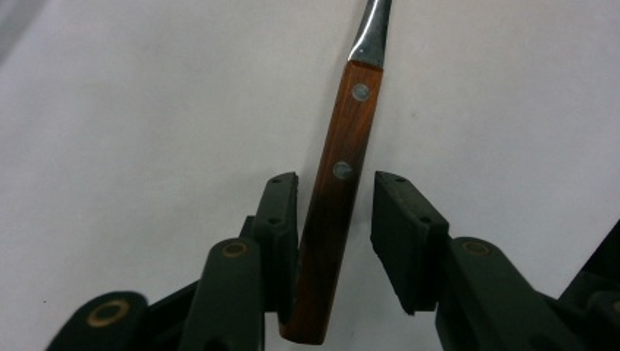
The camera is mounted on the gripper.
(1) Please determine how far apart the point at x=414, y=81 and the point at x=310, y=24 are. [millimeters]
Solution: Close to 43 mm.
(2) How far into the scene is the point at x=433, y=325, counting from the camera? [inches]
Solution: About 5 in.
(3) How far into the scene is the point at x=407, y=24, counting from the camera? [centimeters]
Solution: 12 cm or so.
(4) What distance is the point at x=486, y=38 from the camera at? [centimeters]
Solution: The camera is 12 cm from the point at x=486, y=38.
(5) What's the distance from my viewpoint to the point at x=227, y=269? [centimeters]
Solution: Looks like 6 cm.
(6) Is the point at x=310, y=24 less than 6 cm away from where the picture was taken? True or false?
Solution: False
